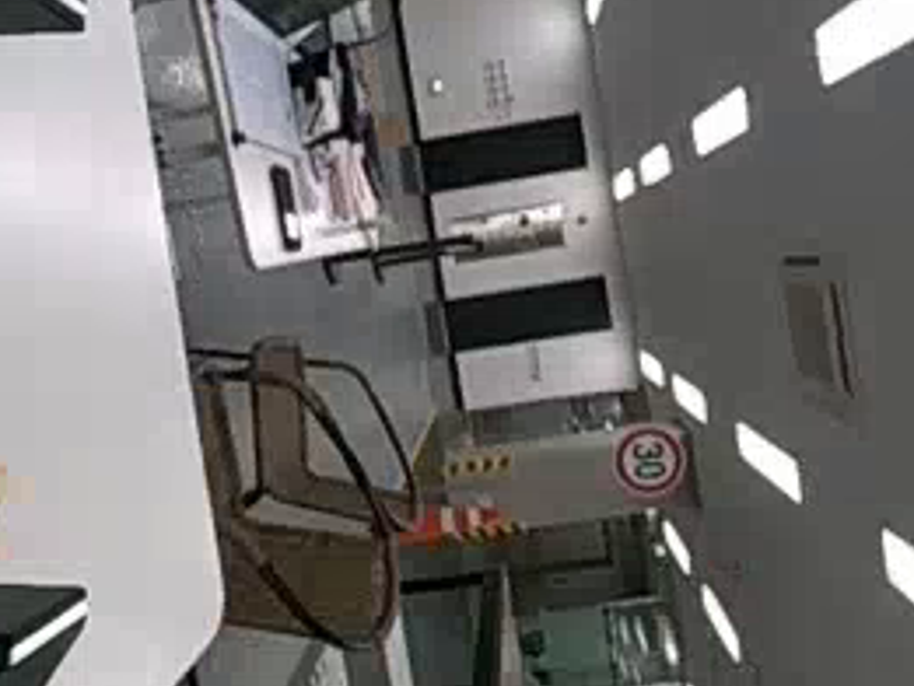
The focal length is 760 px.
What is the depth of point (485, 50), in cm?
898.2
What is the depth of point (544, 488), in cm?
814.7
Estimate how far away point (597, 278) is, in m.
9.306
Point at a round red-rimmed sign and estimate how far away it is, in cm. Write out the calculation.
Location: (649, 463)
Endpoints: (614, 462), (684, 462)
Apparent size = 684 - 614 = 70 px
True size: about 44.1 cm
Distance = focal length * true size / apparent size = 760 * 44.1 / 70 = 478.8 cm
